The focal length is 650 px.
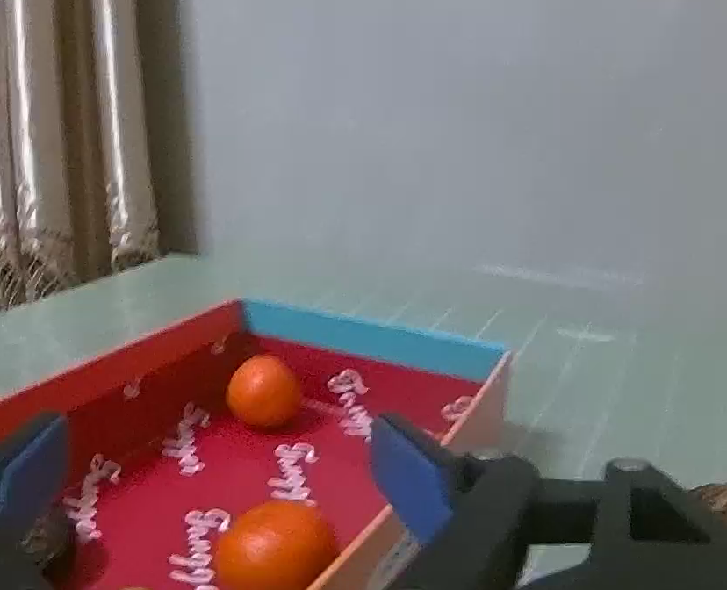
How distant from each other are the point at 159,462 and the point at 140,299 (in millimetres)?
278

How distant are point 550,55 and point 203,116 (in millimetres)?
404

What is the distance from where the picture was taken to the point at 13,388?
37.7cm

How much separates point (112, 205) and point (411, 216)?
0.349 m

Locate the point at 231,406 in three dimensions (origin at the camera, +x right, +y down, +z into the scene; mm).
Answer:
(-68, 59, 338)

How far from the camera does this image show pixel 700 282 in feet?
1.590

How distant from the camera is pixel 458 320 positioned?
1.701 ft

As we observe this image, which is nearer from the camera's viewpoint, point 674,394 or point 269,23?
point 674,394

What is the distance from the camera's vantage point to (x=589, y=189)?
51.9 centimetres

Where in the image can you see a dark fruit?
[49, 537]

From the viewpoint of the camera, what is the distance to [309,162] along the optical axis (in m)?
0.660

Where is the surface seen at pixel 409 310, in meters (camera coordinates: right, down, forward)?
(0.039, 0.013, 0.545)

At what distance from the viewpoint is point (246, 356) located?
38.2 centimetres

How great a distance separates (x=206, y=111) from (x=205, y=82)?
0.034 m

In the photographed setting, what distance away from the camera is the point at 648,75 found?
0.468 m

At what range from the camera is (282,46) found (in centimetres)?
64.0

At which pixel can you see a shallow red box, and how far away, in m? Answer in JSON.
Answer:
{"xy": [422, 346], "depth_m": 0.332}

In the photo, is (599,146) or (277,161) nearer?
(599,146)

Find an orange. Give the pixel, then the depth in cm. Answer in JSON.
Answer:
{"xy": [275, 550], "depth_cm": 19.9}

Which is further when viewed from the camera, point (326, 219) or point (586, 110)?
point (326, 219)
